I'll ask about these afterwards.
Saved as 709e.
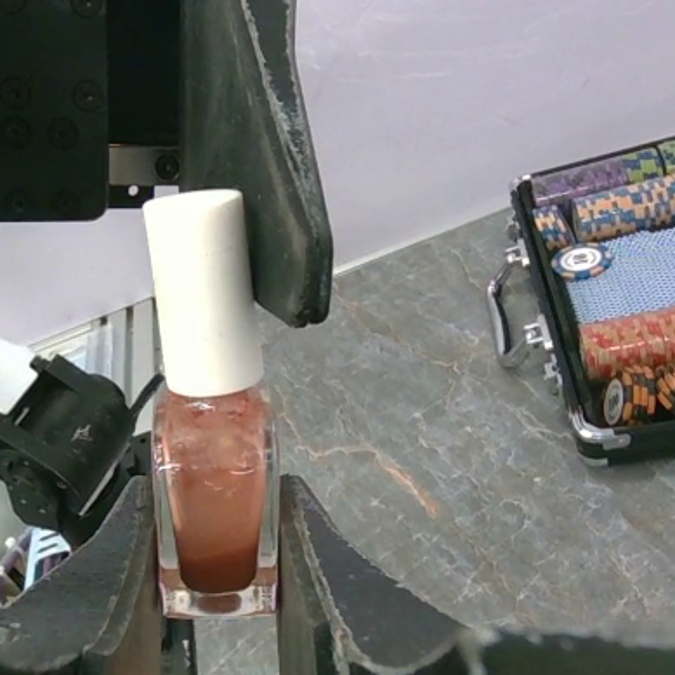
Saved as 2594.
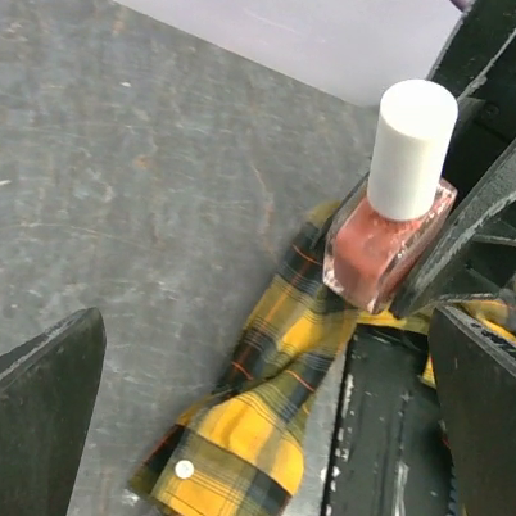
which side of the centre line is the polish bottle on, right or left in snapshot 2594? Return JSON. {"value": "right"}
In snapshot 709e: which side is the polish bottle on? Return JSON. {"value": "left"}
